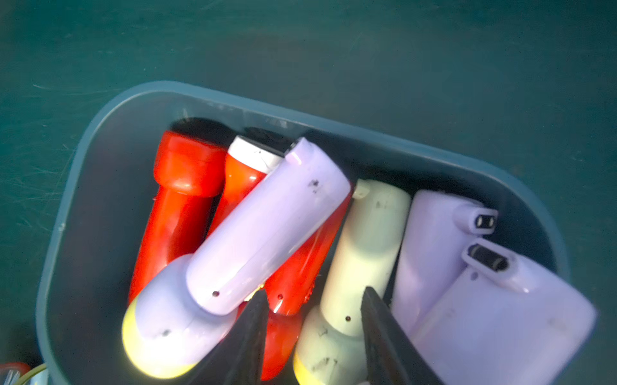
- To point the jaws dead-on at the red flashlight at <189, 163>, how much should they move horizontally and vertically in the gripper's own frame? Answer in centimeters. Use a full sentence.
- The alignment correction needed for the red flashlight at <189, 163> in the tool frame is 7.7 cm to the left and 4.1 cm up.
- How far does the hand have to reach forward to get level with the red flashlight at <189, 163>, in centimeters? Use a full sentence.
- Along the gripper's pointing direction, the red flashlight at <189, 163> lies ahead of the fingertips by 6.0 cm.
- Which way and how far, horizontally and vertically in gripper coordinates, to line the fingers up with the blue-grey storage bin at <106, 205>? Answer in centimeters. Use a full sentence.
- In the gripper's own frame, pointing the fingers straight at the blue-grey storage bin at <106, 205> calls for a shift of 12.5 cm to the left and 2.1 cm up.
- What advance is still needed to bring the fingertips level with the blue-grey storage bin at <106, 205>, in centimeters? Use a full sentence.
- The gripper's remaining advance to be level with the blue-grey storage bin at <106, 205> is 4.7 cm.
